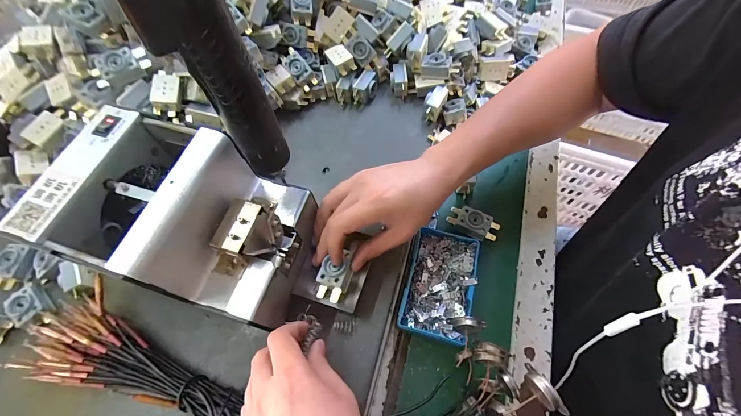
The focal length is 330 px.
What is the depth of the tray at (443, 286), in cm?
36.1
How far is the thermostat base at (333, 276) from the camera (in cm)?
31.8
